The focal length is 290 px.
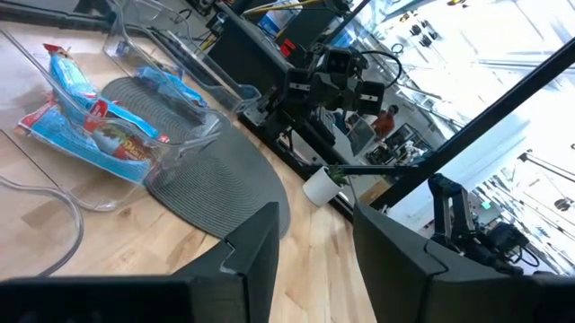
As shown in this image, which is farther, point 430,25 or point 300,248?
point 430,25

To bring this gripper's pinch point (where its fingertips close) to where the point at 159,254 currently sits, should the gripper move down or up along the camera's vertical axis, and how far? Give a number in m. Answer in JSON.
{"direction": "down", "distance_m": 0.058}

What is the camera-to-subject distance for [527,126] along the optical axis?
9.624 feet

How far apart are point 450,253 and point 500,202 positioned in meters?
3.772

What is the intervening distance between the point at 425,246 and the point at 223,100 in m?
0.500

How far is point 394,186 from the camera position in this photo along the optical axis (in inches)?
29.90

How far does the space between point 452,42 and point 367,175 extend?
10.087ft

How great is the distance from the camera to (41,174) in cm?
21.6

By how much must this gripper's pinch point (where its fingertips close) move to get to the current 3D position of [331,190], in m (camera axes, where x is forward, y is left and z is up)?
(0.535, -0.082, -0.040)

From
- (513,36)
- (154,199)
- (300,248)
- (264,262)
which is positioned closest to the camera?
(264,262)

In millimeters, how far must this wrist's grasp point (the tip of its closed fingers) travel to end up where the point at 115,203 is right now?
209

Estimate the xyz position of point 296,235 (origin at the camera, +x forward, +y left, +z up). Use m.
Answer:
(0.491, -0.010, -0.121)

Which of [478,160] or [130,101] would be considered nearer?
[130,101]

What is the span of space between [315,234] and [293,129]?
31.2 centimetres

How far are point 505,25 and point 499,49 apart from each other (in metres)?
0.230

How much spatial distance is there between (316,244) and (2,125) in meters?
0.439

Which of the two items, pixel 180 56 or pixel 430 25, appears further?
pixel 430 25

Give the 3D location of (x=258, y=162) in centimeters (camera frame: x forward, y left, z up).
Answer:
(52.1, 5.7, 0.2)

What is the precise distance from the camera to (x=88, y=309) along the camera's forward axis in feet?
0.117

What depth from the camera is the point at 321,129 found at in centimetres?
82.7

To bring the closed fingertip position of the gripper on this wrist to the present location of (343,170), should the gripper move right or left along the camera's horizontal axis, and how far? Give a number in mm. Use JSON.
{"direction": "right", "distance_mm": 119}

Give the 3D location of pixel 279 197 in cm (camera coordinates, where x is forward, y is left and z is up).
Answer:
(51.1, 1.8, -6.0)

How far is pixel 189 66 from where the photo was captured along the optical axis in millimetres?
518

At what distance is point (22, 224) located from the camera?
0.187 metres

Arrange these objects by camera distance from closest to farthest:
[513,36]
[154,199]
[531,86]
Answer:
1. [154,199]
2. [531,86]
3. [513,36]

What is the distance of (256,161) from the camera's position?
0.516 meters

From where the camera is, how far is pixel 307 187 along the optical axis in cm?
64.5
